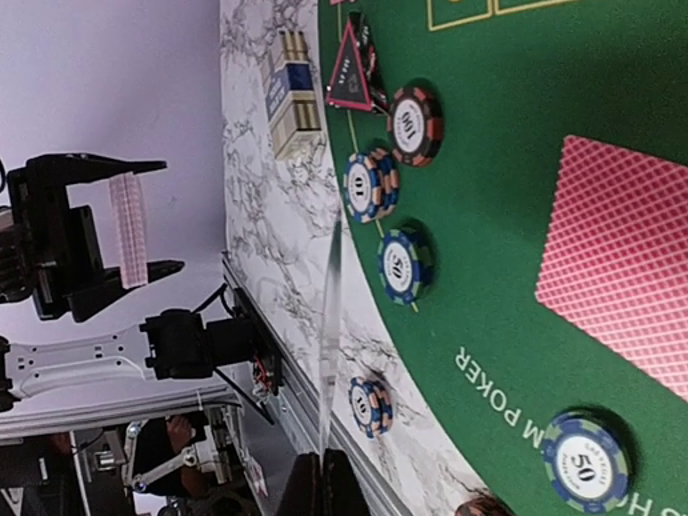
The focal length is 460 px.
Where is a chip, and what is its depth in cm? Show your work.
Location: (415, 119)
Opposite edges: (416, 87), (416, 166)
Span in the image = 166 − 87 = 79 px
Physical span ≈ 3.8 cm
Distance = focal length × physical span / span in the image = 460 × 3.8 / 79 = 22.1 cm
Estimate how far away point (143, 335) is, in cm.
53.7
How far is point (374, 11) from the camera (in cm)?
24.2
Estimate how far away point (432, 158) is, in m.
0.212
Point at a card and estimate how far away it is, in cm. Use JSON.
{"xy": [650, 268], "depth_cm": 11.4}
